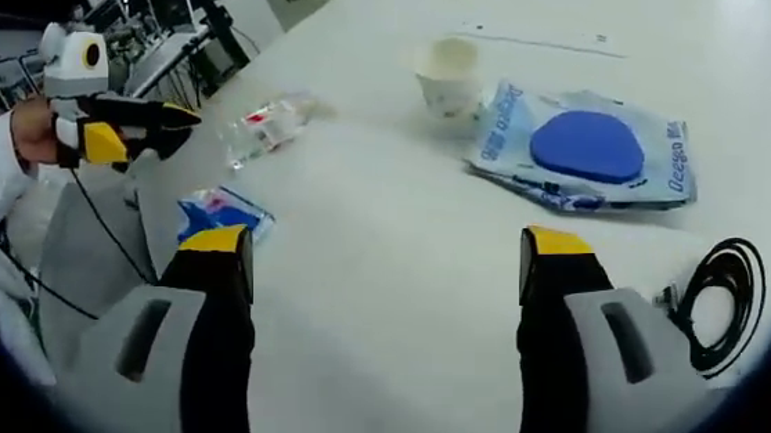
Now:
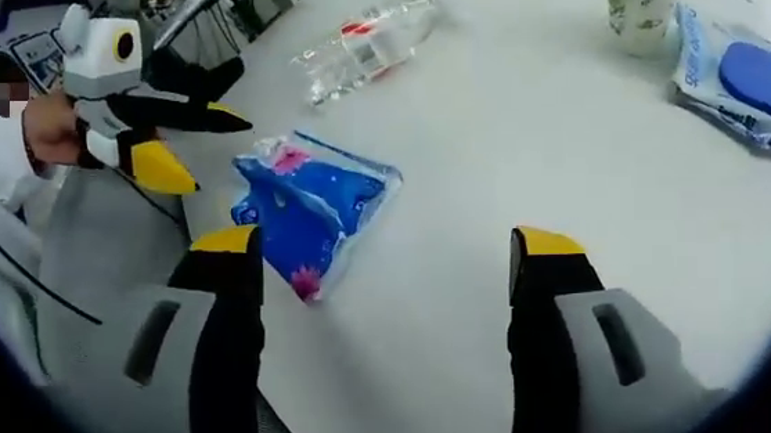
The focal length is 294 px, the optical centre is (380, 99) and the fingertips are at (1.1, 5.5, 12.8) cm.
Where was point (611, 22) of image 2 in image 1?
[429, 111]
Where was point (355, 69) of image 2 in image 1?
[257, 144]
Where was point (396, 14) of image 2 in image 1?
[280, 108]
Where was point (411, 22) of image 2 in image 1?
[292, 113]
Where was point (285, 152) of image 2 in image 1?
[213, 199]
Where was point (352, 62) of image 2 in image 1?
[255, 139]
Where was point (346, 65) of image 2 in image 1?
[250, 142]
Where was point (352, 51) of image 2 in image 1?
[253, 132]
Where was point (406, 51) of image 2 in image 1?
[291, 132]
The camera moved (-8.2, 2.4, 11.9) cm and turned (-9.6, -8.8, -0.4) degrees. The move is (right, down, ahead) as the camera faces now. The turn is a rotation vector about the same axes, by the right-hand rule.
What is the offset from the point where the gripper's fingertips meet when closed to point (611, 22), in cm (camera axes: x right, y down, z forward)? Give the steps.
Match in image 1: (429, 111)
Lens distortion: too large to triangulate
Depth ≈ 17.8 cm
Right of the camera ≈ 18.8 cm
Down from the camera ≈ -6.2 cm
Offset = (right, down, depth) - fingertips = (18.8, -6.2, 17.8) - (1.1, 5.5, 12.8) = (17.7, -11.7, 5.0) cm
Between the fingers? no
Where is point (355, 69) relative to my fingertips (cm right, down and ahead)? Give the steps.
Match in image 1: (257, 144)
Lens distortion: too large to triangulate
Depth ≈ 25.6 cm
Right of the camera = (x - centre x) × depth / focal length = (355 - 380) × 25.6 / 294 = -2.2 cm
Down from the camera = (y - centre y) × depth / focal length = (69 - 99) × 25.6 / 294 = -2.6 cm
Offset = (right, down, depth) - fingertips = (-2.2, -2.6, 25.6) - (1.1, 5.5, 12.8) = (-3.3, -8.1, 12.8) cm
Between the fingers? no
